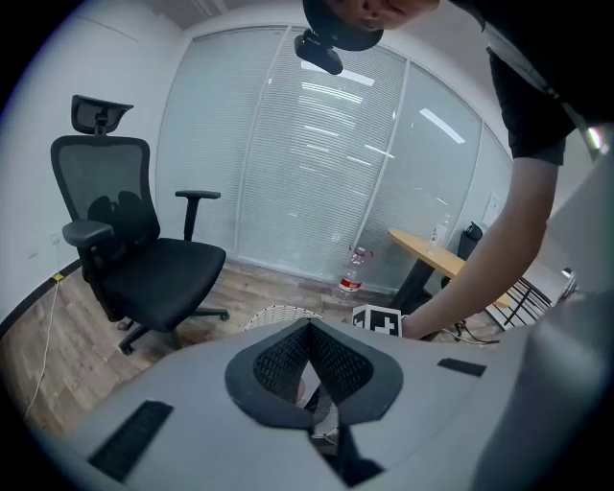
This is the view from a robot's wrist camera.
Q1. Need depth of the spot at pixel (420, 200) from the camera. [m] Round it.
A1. 1.12 metres

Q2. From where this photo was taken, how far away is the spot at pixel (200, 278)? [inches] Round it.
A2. 21 inches

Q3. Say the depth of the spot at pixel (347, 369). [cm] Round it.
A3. 6 centimetres

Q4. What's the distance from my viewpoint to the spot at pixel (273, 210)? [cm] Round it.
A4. 118 centimetres

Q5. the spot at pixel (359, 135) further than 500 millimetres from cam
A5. Yes

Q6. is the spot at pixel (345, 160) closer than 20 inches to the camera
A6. No

